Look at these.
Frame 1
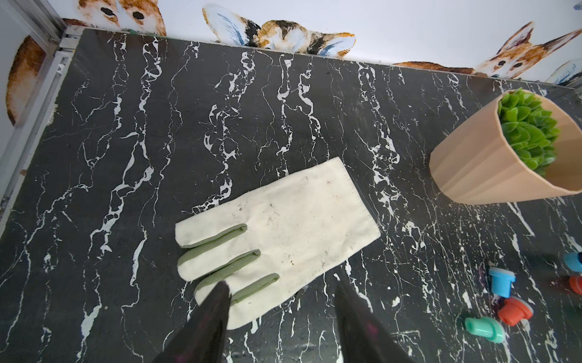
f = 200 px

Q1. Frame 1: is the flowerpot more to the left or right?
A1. Right.

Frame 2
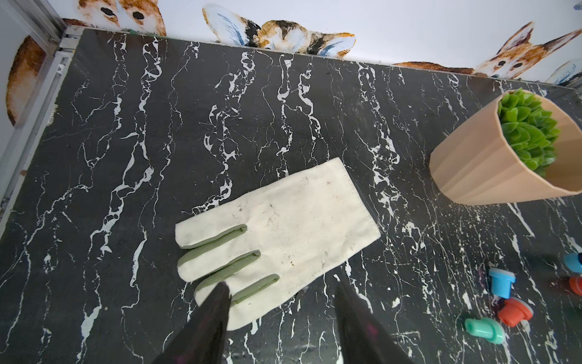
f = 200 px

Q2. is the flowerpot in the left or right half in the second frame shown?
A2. Right.

